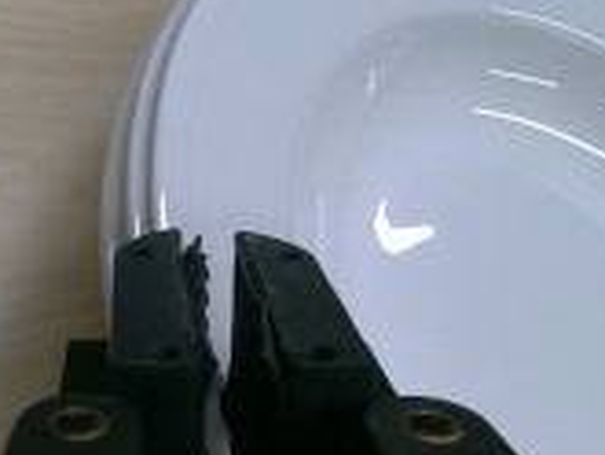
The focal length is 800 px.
Tell me the distance between the camera and the point at (291, 221).
=> Estimated at 150 millimetres.
Depth to the point at (544, 346), please.
=> 203 millimetres or so.
Camera-to-point at (570, 38) range?
=> Somewhere near 220 millimetres.
Could you work out the distance between the point at (320, 299) and the point at (515, 181)?
=> roughly 140 millimetres
Let me check the distance from the point at (555, 350) to the point at (474, 255).
=> 30 millimetres
